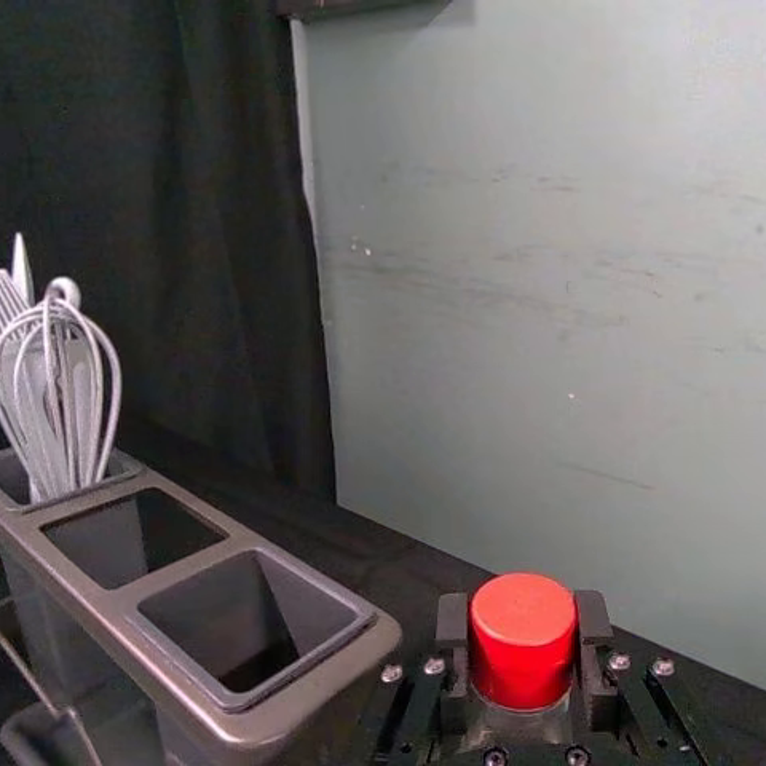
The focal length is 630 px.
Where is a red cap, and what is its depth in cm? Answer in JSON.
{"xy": [522, 613], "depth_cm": 14.7}
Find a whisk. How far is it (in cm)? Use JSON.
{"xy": [48, 371], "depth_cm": 25.6}
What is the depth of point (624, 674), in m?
0.131
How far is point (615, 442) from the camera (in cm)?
74.0
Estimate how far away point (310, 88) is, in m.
0.858
